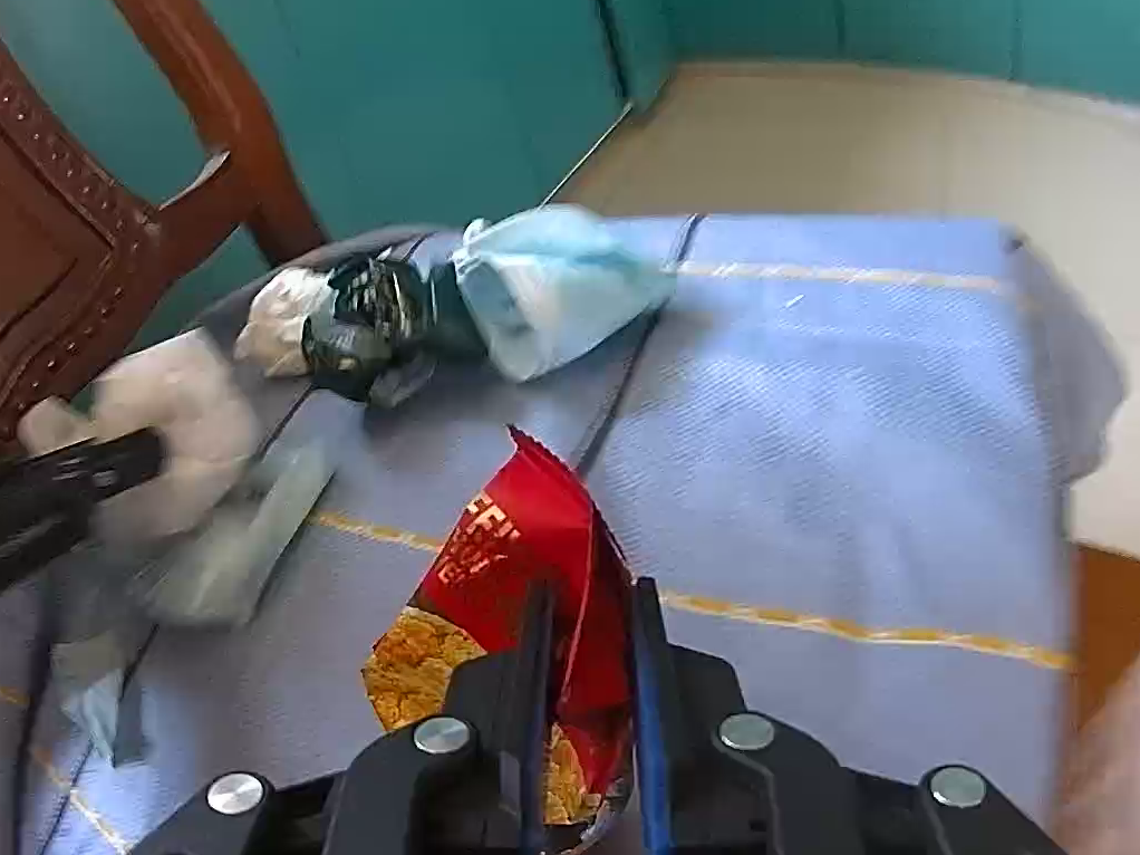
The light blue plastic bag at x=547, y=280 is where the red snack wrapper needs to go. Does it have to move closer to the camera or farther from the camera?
Farther

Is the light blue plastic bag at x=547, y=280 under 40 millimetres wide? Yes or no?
No

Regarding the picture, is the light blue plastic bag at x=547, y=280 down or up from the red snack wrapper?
Up

